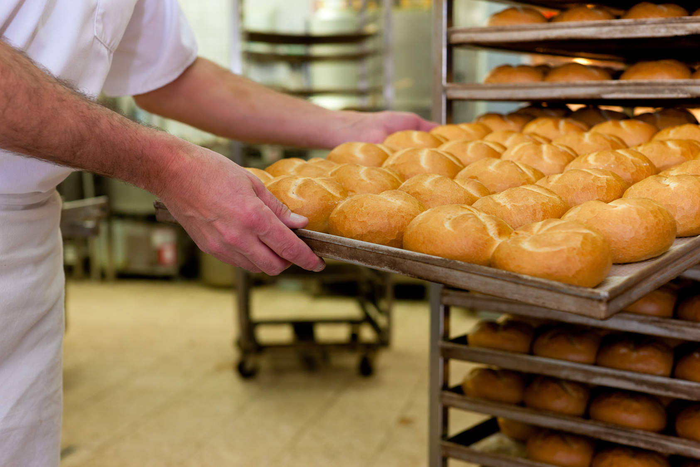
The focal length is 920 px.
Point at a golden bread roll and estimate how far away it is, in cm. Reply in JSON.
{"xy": [556, 253], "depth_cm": 73.8}
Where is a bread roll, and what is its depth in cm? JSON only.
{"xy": [628, 226], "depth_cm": 78.7}
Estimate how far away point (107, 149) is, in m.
0.838
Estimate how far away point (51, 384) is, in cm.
104.8
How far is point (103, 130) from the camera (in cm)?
83.5
